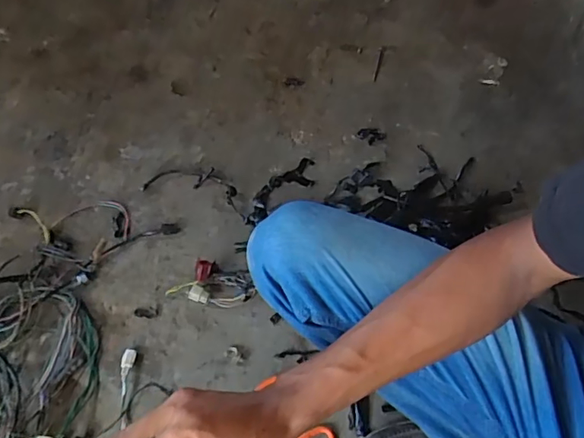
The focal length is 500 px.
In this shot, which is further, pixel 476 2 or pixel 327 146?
pixel 476 2

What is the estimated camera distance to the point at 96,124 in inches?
41.60

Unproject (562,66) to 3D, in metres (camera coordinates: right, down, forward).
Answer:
(0.593, -0.334, 1.077)

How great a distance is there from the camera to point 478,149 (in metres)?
0.999

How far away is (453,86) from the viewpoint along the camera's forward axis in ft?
3.573

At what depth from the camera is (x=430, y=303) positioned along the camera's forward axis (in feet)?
1.425

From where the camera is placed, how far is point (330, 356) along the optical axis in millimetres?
433

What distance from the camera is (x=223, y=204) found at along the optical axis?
93.9cm

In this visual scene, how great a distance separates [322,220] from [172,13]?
0.934 meters

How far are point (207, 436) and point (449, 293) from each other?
0.752ft

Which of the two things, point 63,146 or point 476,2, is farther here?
point 476,2

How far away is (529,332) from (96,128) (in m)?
0.898

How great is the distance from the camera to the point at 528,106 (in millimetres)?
1060

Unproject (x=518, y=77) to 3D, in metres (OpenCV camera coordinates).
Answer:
(0.503, -0.315, 1.097)

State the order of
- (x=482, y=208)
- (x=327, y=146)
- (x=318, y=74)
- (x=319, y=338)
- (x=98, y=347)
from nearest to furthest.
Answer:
(x=319, y=338) < (x=98, y=347) < (x=482, y=208) < (x=327, y=146) < (x=318, y=74)

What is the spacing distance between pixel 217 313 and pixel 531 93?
0.814 metres

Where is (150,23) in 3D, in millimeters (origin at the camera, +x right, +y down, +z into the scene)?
(-331, -461, 1200)

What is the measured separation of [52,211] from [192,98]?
0.365 metres

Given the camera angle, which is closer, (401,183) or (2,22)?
(401,183)

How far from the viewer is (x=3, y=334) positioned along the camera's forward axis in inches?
31.23

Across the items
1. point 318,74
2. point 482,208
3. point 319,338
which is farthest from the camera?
point 318,74

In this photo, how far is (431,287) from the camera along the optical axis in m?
0.443

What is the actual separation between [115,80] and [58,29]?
245 millimetres
